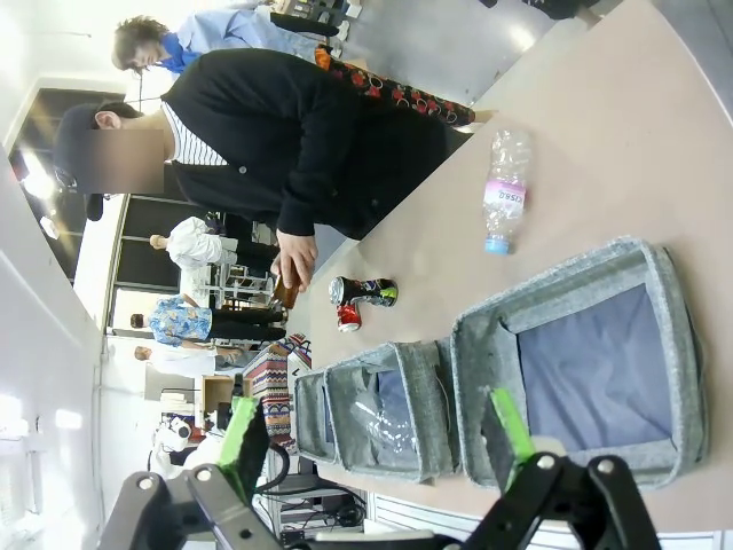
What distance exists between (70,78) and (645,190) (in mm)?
5661

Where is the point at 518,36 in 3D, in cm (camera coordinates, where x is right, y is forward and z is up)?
(69.3, 157.1, 113.1)

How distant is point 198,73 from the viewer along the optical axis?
730 mm

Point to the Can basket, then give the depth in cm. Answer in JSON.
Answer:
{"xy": [678, 345], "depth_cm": 26.8}

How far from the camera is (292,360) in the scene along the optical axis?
7.576 ft

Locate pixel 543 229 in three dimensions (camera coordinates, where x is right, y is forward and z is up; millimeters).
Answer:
(229, 502, 70)

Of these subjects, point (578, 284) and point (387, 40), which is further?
point (387, 40)

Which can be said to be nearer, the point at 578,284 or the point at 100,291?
the point at 578,284

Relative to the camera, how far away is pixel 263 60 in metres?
0.723

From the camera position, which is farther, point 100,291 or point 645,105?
point 100,291

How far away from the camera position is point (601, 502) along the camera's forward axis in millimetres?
91

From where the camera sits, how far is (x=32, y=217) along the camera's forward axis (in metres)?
2.510

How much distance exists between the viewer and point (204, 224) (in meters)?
4.251

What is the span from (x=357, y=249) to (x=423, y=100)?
0.537 meters

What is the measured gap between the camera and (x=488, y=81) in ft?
5.745

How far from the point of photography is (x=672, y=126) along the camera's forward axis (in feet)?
1.083

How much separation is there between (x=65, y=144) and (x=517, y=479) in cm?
96.6

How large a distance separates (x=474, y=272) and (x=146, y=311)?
6.070m
